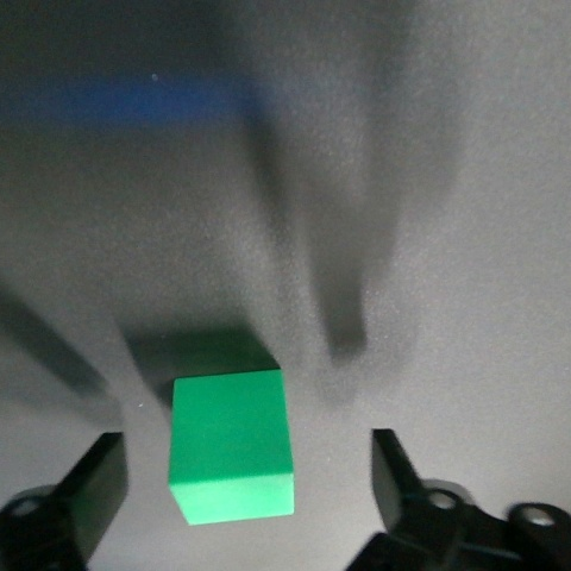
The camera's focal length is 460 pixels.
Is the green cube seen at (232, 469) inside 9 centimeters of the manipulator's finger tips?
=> yes
